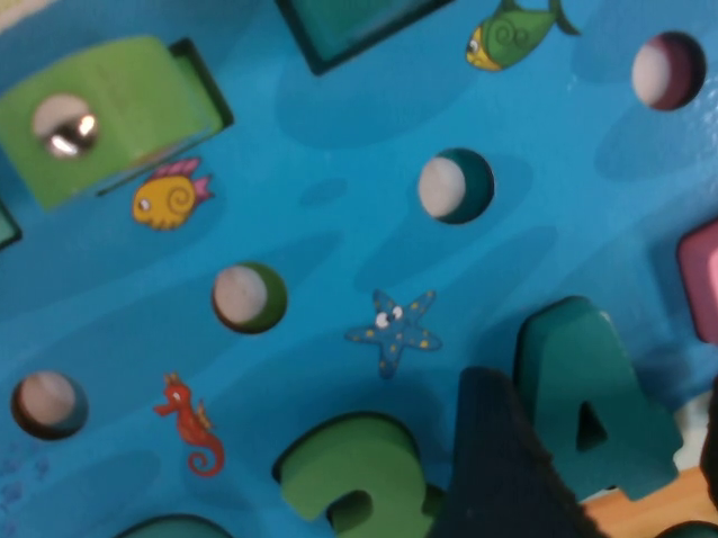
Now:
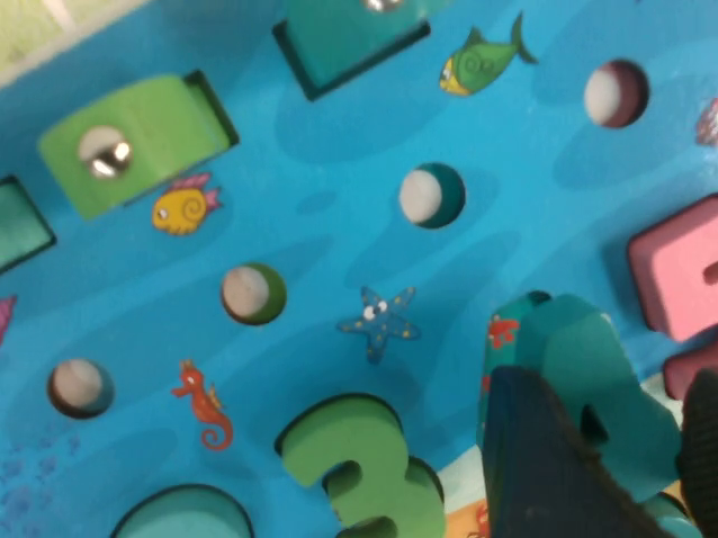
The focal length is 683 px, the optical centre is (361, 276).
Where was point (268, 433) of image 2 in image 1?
[265, 458]
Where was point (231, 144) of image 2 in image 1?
[224, 125]
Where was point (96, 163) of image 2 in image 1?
[55, 140]
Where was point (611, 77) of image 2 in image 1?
[661, 52]
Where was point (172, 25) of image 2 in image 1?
out of view
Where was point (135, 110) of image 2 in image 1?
[103, 74]
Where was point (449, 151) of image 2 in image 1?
[476, 135]
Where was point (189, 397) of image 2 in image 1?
[174, 416]
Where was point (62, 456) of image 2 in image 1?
[29, 482]
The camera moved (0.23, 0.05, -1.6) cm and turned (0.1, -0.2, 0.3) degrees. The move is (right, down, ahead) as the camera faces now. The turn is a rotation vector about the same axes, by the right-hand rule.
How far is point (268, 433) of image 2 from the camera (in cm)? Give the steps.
Match in image 1: (265, 458)
Lens distortion: small
Without the rotation = (265, 458) rotated by (-0.1, 0.2, -0.3) degrees = (268, 460)
Parallax in y = 460 − 433 = 27 px
Pixels from centre = 460 − 276 = 184 px
Depth = (focal length × move down − pixels from centre × move ahead) ÷ parallax = (683 × 0.05 − 184 × (-1.6)) ÷ 27 = (34.15 − (-294.4)) ÷ 27 = 328.55 ÷ 27 = 12.2 cm
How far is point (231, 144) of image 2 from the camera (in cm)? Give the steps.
Match in image 1: (224, 125)
Lens distortion: small
Without the rotation = (224, 125) rotated by (-0.1, 0.2, -0.3) degrees = (226, 127)
Parallax in y = 127 − 144 = -17 px
Pixels from centre = 127 − 276 = -149 px
Depth = (focal length × move down − pixels from centre × move ahead) ÷ parallax = (683 × 0.05 − (-149) × (-1.6)) ÷ (-17) = (34.15 − 238.4) ÷ (-17) = -204.25 ÷ (-17) = 12.0 cm
